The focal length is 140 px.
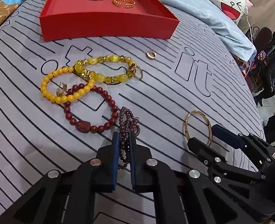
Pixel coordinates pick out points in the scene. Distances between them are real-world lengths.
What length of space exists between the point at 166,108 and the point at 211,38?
34.2 centimetres

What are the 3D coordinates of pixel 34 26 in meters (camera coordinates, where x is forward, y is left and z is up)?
(0.167, 0.190, 0.158)

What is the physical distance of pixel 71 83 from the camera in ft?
0.50

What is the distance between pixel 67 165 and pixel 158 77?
0.17 metres

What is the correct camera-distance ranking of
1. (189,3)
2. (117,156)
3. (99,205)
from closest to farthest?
(117,156)
(99,205)
(189,3)

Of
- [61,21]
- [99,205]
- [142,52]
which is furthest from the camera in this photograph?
[142,52]

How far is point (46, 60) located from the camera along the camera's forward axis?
0.498 feet

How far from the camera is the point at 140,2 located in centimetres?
29.8

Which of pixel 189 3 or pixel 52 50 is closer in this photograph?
pixel 52 50

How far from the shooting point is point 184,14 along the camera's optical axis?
36.7 cm

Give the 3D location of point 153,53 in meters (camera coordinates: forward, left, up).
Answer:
(0.216, -0.028, 0.097)

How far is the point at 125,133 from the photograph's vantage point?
0.14m

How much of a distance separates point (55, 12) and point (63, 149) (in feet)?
0.89

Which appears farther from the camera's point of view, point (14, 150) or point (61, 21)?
point (61, 21)

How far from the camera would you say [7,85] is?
11.9 centimetres

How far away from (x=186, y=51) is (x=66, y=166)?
11.17 inches

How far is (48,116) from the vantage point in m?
0.13

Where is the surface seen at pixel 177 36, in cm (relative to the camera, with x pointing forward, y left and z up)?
(27.2, -9.6, 16.7)

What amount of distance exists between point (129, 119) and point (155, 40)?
173 millimetres

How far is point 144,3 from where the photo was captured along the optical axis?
284 millimetres

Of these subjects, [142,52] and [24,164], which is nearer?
[24,164]

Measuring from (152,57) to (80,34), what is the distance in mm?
121

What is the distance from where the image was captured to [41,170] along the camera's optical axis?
10.6cm
